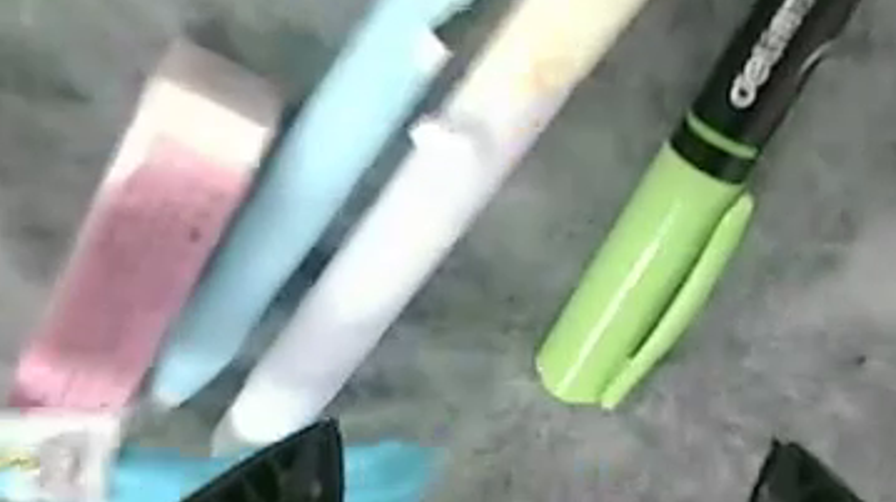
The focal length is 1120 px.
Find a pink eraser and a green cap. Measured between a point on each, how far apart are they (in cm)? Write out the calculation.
Pink eraser: pixel (205, 123), depth ≈ 13.8 cm
Green cap: pixel (650, 280), depth ≈ 15.3 cm
Offset in the image plane ≈ 6.0 cm
Depth offset = 15.3 − 13.8 = 1.5 cm
Total distance = √(offset in the image plane² + depth offset²) = √(6.0² + 1.5²) = 6.2 cm
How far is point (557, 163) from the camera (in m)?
0.15
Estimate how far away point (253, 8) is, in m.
0.14
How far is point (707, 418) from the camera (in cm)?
17.3
